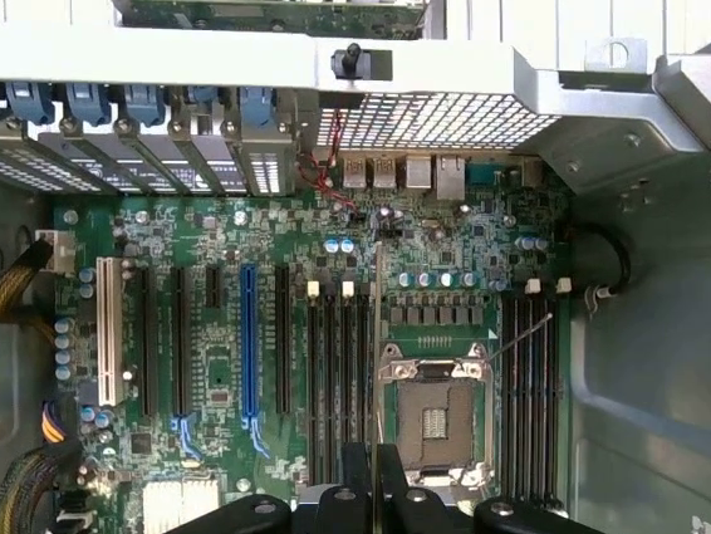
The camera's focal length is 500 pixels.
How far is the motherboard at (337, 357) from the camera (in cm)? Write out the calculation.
Actual size ≈ 27.3 cm
Opposite edges: (58, 380), (503, 344)
Size in the image = sqrt((503 - 58)^2 + (380 - 344)^2) = 446 px
Depth = focal length * actual size / size in the image = 500 * 27.3 / 446 = 30.6 cm
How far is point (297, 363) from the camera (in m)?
0.308
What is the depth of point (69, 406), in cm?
29.0
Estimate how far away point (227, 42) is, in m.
0.151
